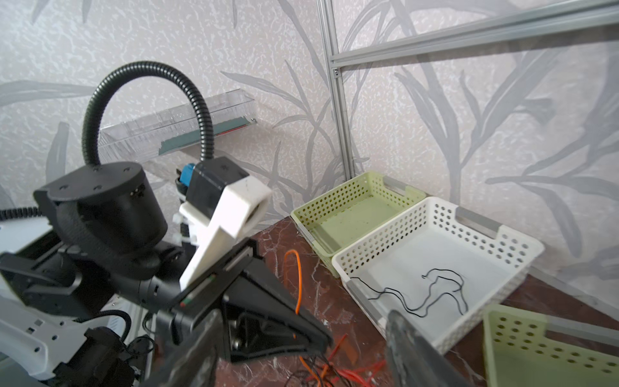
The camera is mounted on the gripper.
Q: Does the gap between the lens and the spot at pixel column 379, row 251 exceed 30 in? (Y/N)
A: N
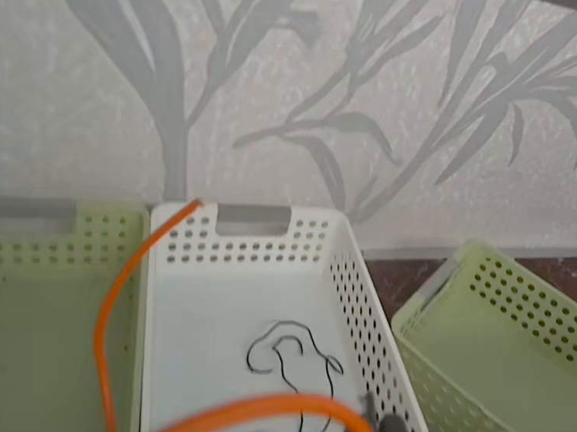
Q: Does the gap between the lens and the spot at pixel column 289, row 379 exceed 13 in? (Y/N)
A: Y
